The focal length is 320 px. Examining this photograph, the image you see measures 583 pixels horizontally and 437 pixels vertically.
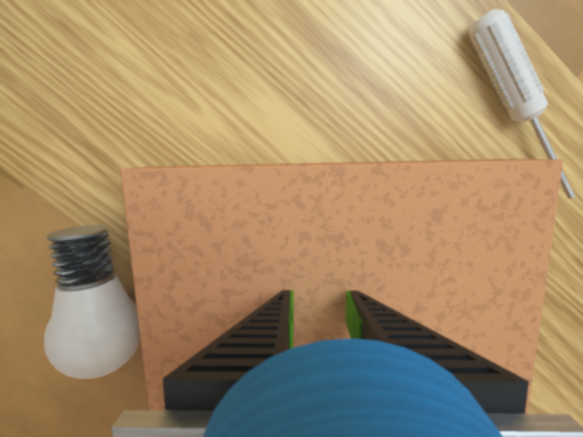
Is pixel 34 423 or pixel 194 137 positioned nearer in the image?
pixel 194 137

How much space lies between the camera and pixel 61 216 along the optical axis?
179 millimetres

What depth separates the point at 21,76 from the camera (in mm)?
163

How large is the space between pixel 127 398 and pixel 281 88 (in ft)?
0.676

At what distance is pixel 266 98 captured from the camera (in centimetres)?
16.8

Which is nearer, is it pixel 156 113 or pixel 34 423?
pixel 156 113

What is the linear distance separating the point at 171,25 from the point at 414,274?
0.553 feet

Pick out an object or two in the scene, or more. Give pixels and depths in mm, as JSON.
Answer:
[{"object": "box", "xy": [337, 241], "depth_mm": 148}, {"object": "bulb", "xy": [88, 306], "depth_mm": 150}, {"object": "screwdriver", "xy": [512, 75], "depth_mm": 154}]

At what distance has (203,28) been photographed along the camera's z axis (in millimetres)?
161

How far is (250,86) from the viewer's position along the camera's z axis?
0.166m

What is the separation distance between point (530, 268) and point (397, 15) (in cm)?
13.8

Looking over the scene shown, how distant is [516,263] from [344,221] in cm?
8.4

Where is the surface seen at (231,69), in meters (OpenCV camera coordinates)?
(-0.030, -0.076, 0.165)

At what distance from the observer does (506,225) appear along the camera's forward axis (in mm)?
149

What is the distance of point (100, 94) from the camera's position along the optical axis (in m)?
0.165

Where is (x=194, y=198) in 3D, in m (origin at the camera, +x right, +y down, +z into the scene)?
(-0.043, -0.009, 0.143)

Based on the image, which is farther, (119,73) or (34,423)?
(34,423)

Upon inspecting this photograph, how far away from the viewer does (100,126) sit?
0.168 meters
